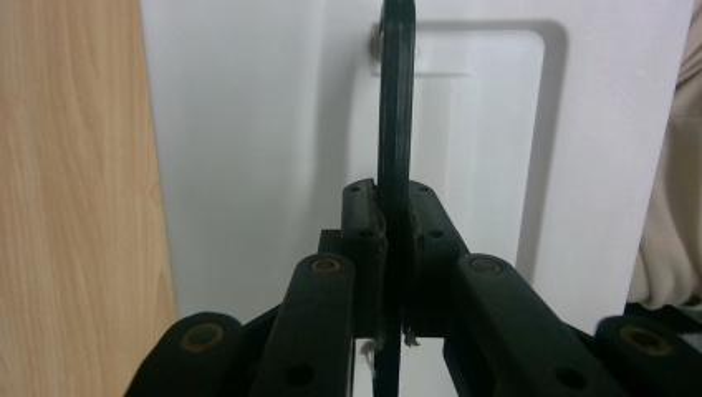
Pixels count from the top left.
Could you estimate how far point (141, 291) is from the camera, in cm? A rough figure will do. Number only.
34
Which is the more distant of point (20, 23) and point (418, 293)?
point (20, 23)
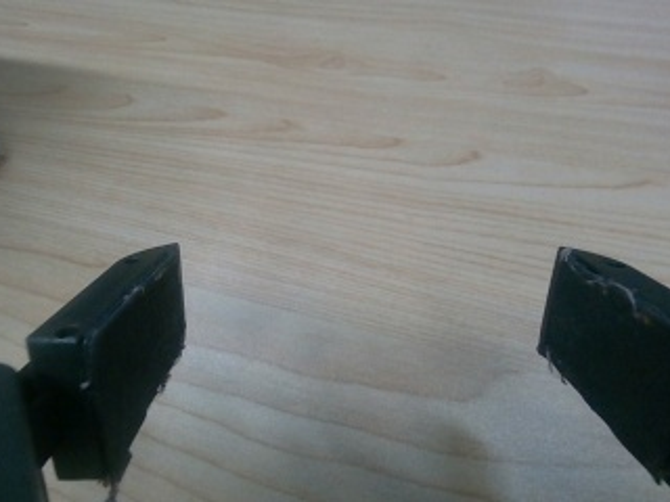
Could you estimate how far point (497, 247) is from the camera, in cm? A rough figure will do. Number only.
16
Which is the more distant of point (132, 281) and point (252, 477)?
point (252, 477)
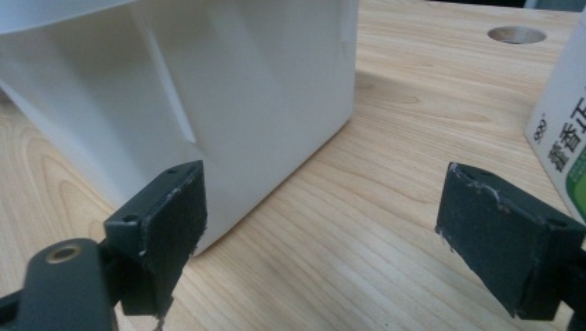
Could you estimate how far point (42, 108) is from the camera, in cm? A rough figure will do. Number only.
9
Which is the more distant of point (254, 186) and point (220, 173)?
point (254, 186)
